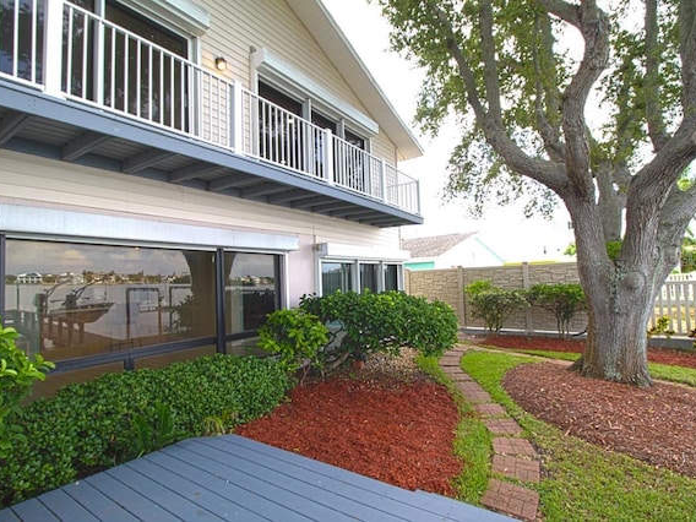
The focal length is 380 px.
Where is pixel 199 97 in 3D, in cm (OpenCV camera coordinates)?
(-184, -202, 462)

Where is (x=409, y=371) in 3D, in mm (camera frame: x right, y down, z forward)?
(1153, 2074, 7084)

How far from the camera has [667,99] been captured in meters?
6.67

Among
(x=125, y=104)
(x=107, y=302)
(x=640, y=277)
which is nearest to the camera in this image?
(x=125, y=104)

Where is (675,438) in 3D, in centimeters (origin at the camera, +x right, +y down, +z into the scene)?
(353, 191, 415)

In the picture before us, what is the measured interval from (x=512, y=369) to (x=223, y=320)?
5.28 metres

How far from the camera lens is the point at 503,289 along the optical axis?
11.3 metres

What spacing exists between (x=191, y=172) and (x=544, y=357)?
7.95m

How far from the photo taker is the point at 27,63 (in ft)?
12.4

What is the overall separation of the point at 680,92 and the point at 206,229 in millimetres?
7887

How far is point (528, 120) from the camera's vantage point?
349 inches

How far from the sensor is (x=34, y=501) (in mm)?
2703

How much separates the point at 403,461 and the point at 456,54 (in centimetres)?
722

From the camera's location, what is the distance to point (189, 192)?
5.29 m

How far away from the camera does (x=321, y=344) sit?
220 inches

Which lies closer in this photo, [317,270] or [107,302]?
[107,302]

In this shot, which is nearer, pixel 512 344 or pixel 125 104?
pixel 125 104

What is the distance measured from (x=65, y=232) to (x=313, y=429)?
3.39m

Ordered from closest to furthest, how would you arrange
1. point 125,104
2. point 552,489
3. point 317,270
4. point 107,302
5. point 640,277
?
point 552,489 < point 125,104 < point 107,302 < point 640,277 < point 317,270

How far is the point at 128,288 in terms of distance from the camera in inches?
184

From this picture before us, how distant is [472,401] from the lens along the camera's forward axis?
217 inches

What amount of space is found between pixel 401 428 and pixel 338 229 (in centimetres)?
487

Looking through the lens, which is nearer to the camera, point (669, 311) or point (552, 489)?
point (552, 489)
